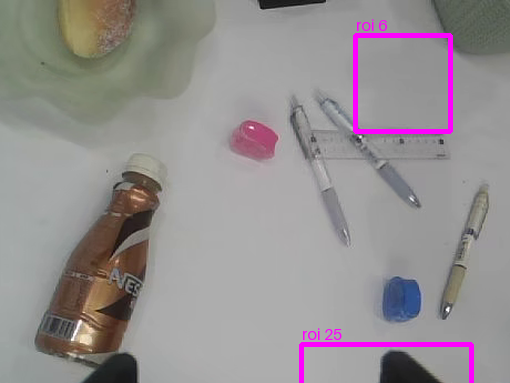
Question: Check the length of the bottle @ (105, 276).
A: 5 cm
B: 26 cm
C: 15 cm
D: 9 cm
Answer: C

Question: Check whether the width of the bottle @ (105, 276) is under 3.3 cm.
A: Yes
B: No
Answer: B

